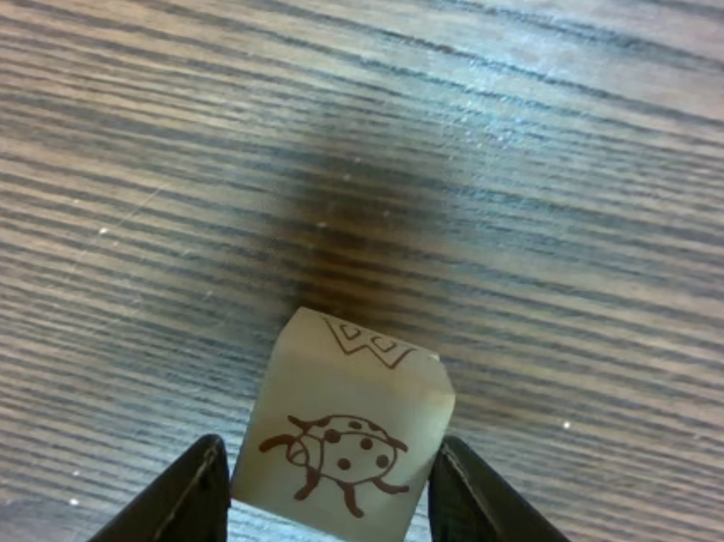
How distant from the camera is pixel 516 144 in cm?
11.2

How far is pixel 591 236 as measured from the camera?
0.114 metres

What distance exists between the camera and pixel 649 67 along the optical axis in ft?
0.360

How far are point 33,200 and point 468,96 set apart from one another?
0.095 m

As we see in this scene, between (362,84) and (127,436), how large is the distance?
0.092 m

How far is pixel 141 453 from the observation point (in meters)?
0.123

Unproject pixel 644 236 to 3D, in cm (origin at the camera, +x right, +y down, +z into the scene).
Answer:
(5.6, -0.7, 11.4)

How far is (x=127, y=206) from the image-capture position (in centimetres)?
11.5

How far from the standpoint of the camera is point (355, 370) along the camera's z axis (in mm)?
89

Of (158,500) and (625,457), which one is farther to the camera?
(625,457)

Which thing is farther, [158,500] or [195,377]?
[195,377]

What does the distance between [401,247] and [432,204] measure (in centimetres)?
1.1

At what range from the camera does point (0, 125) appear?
4.48 inches

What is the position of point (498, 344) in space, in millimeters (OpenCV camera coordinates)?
(28, 15, 117)

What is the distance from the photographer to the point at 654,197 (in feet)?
0.370

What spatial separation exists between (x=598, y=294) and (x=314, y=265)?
58 mm

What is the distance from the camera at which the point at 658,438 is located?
119 mm

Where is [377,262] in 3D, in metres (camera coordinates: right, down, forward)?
(0.003, -0.002, 0.116)

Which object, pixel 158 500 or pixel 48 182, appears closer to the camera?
pixel 158 500

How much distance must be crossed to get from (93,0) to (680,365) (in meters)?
0.142
